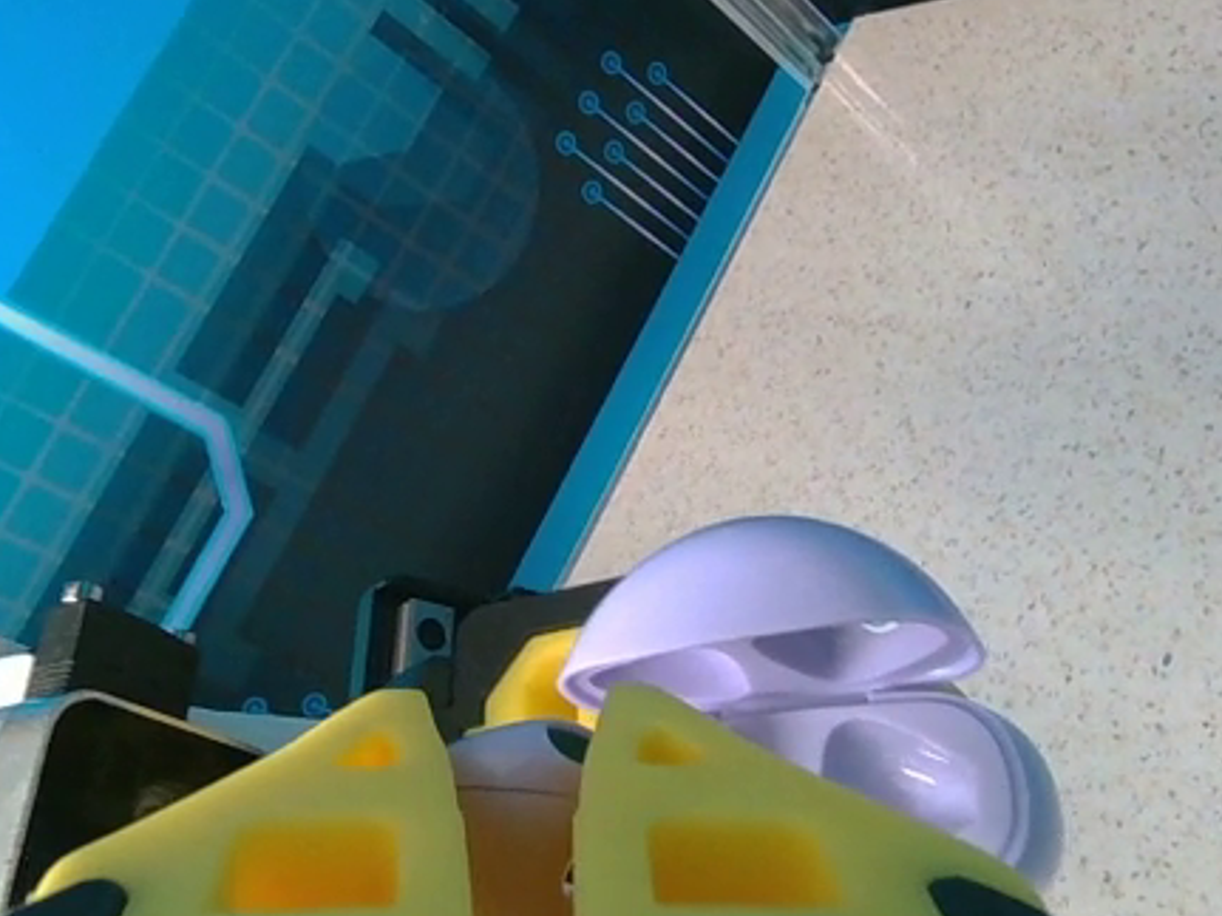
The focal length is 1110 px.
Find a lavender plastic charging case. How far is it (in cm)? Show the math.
Location: (795, 630)
Edges: (623, 581), (1029, 741)
Apparent span = √((1029 − 623)² + (741 − 581)²) = 436 px
Physical span ≈ 4.4 cm
Depth = focal length × physical span / apparent span = 1110 × 4.4 / 436 = 11.2 cm
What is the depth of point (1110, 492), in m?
0.51
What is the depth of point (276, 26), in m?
0.73
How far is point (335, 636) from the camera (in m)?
0.79
